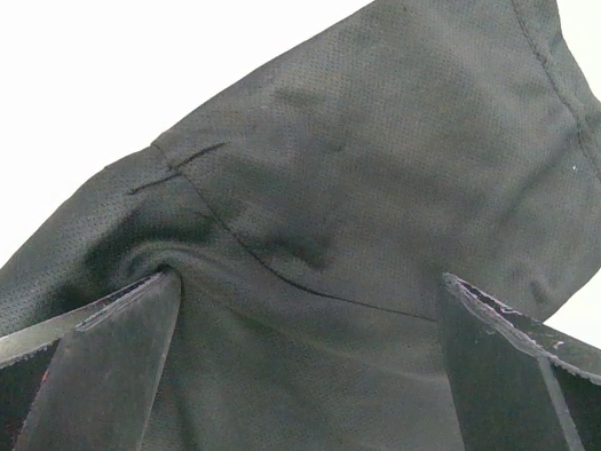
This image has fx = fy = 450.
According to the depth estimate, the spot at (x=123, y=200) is 0.131 m from the camera.
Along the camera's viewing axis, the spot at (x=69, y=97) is 0.141 m out.
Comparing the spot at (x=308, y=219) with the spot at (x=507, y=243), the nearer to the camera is the spot at (x=308, y=219).
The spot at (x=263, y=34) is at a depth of 0.150 m.
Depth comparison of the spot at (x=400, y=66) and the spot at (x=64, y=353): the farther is the spot at (x=400, y=66).
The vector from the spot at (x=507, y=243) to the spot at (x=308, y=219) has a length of 0.084 m.
